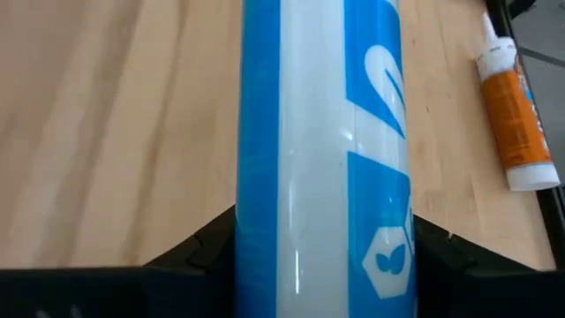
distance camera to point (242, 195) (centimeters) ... 7.2
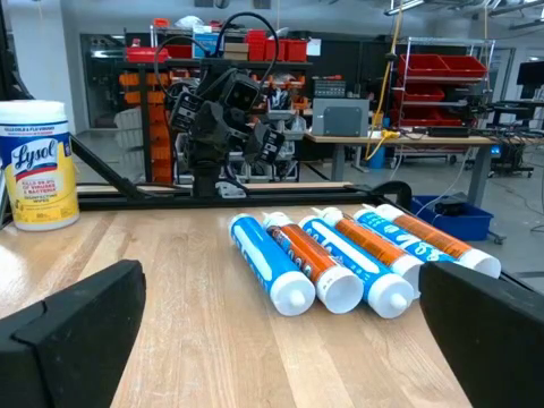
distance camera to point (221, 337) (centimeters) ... 36.9
